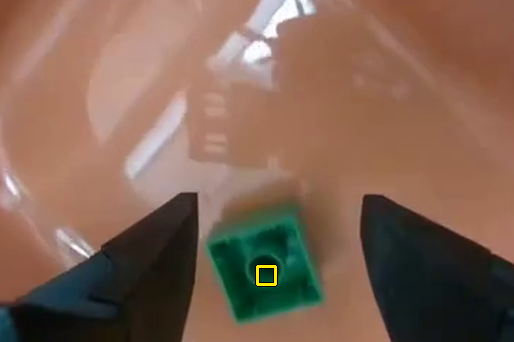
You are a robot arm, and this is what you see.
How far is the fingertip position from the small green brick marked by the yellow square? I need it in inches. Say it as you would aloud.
Two inches

